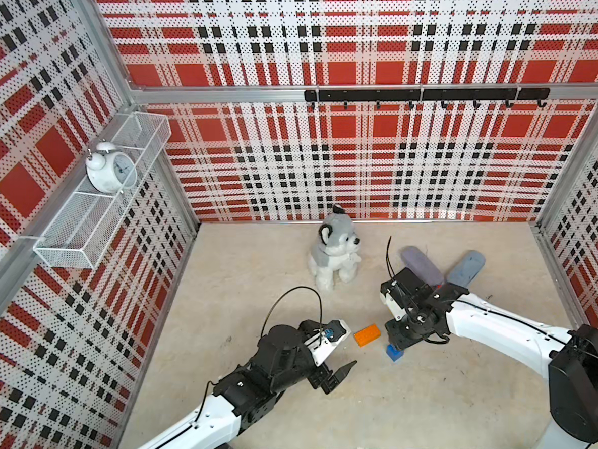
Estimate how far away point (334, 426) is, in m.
0.83
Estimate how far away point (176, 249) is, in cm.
118.1
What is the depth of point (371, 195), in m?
1.23
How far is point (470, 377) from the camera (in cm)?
90.4
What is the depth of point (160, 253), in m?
1.08
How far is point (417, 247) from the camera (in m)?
1.15
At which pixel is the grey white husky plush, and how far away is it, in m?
(334, 257), 1.003 m
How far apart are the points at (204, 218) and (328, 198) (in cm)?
43.1
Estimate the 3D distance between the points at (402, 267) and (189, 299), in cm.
63.1
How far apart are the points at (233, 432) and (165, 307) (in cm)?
66.4
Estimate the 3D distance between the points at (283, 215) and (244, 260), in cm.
21.8
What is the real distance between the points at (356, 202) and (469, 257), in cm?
41.1
